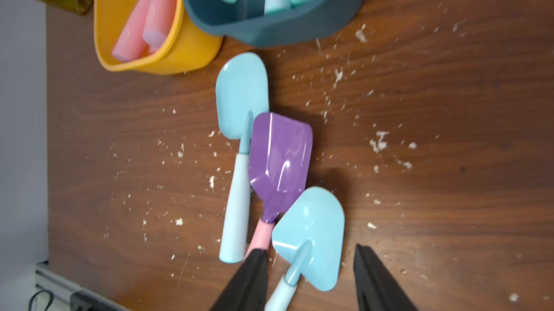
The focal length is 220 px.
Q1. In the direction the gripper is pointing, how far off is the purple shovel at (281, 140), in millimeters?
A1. 127 mm.

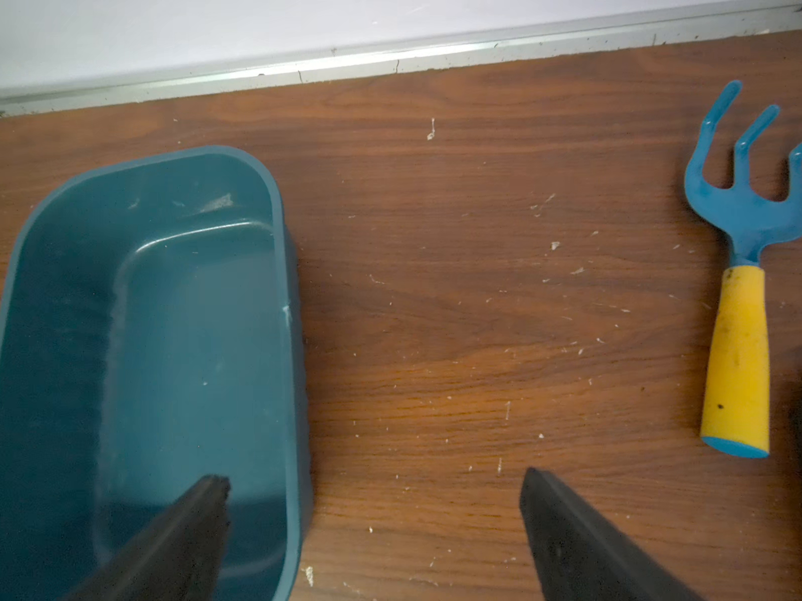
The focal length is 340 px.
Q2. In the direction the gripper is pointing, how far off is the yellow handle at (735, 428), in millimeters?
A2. 70 mm.

